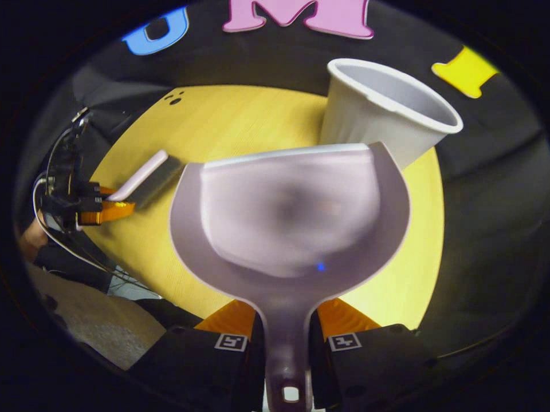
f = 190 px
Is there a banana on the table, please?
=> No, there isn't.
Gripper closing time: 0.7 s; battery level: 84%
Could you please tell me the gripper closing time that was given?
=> The gripper closing time given is 0.7 s.
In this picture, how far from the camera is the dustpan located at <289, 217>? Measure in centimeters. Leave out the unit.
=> 17.2
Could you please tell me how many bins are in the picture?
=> Just one.
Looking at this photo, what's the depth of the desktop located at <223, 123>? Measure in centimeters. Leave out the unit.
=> 39.9
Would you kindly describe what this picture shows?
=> A gripper holds a pale dustpan over a yellowish wooden table, with a grey bin behind it, another gripper holding a brush on the left, and colourful letter shapes on a black backdrop.
